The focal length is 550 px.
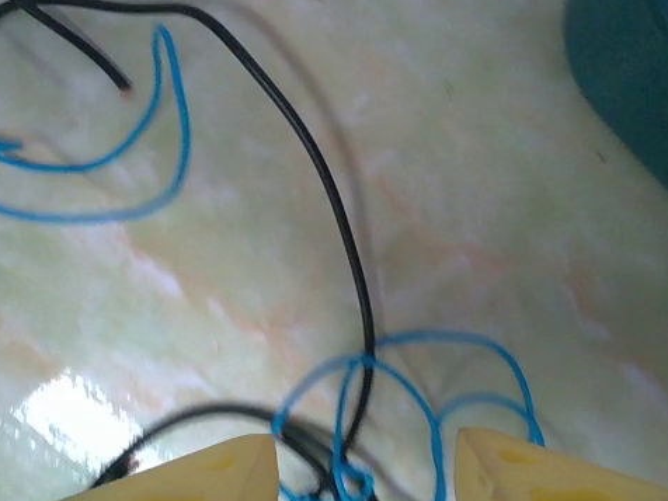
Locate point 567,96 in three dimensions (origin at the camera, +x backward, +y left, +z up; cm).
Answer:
(-17.0, -7.5, 4.9)

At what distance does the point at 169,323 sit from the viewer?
167mm

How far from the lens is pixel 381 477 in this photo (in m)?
0.165

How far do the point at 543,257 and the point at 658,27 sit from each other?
77 mm

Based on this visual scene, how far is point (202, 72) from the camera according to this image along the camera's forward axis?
17.1 centimetres

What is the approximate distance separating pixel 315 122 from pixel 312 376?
78mm

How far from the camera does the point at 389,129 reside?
170 mm

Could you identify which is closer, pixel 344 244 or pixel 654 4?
pixel 654 4

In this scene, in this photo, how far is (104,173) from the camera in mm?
169

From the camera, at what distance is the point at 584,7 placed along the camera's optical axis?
14.7 centimetres

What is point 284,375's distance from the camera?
166 millimetres

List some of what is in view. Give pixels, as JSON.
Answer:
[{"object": "thin black wire", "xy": [345, 229]}]

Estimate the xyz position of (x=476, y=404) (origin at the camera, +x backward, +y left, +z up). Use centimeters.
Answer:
(-16.6, -4.4, -4.7)

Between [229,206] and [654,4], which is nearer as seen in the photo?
[654,4]

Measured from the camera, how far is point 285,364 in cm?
16.6

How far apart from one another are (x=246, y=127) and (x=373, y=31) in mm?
50

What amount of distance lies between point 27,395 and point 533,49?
0.189 m
